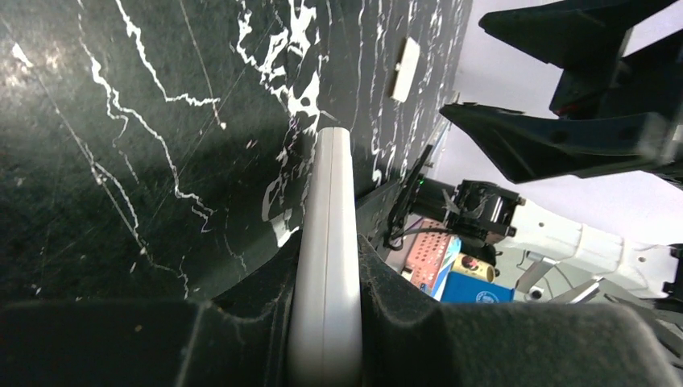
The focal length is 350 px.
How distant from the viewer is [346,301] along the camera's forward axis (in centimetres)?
8.3

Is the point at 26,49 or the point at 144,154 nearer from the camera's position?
the point at 26,49

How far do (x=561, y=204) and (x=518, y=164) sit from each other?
1.964 ft

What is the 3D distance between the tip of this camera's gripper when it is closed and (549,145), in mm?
146

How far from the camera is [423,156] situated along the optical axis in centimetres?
56.1

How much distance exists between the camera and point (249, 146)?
136 millimetres

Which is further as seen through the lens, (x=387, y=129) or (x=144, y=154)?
(x=387, y=129)

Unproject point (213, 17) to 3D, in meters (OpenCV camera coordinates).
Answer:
(-0.036, -0.052, 0.100)

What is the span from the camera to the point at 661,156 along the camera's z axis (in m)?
0.170

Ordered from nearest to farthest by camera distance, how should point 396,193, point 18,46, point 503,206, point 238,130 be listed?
point 18,46 → point 238,130 → point 396,193 → point 503,206

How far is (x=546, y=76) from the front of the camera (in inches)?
24.20

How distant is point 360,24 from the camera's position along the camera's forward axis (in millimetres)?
194

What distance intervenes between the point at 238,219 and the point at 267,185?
0.072ft

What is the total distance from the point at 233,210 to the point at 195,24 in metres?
0.069

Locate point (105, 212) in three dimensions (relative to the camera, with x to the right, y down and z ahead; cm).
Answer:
(-6.0, 0.4, 8.9)

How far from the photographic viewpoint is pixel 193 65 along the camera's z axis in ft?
0.328

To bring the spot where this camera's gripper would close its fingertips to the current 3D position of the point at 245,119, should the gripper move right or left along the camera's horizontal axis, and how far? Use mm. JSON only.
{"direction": "left", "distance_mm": 31}

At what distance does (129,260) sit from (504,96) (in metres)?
0.726

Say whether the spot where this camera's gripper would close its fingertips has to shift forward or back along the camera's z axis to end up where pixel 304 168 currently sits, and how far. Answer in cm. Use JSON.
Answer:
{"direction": "forward", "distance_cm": 3.8}

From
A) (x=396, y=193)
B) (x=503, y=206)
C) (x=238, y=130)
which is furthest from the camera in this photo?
(x=503, y=206)

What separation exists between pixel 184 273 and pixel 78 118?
0.220 ft

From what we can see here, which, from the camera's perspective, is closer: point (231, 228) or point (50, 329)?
point (50, 329)

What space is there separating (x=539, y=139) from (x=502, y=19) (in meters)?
0.104

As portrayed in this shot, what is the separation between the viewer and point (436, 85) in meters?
0.474

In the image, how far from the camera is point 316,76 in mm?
167

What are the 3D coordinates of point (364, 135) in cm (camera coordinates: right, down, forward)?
(2.2, -4.6, 26.2)

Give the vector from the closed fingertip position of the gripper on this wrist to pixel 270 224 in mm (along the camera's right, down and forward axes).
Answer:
(-30, -4, 23)
